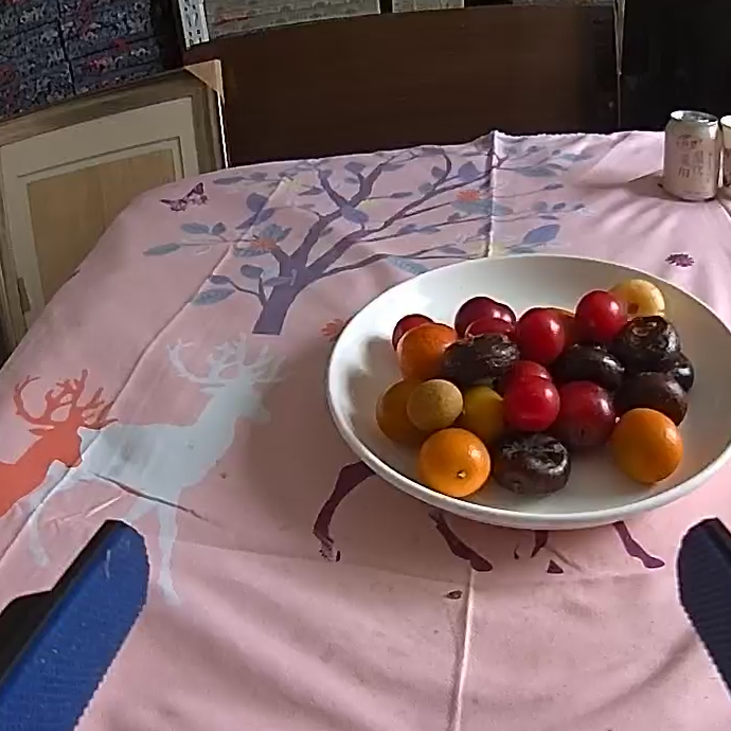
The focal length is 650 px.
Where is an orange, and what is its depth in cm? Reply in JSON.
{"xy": [452, 455], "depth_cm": 31.5}
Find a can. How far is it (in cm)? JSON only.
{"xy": [694, 135], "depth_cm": 62.3}
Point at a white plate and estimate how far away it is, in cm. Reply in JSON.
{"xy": [364, 363], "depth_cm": 41.6}
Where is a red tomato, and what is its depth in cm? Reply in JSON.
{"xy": [600, 316], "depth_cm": 37.2}
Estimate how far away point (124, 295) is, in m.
0.568
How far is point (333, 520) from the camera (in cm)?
33.8
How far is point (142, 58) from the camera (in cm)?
135.8
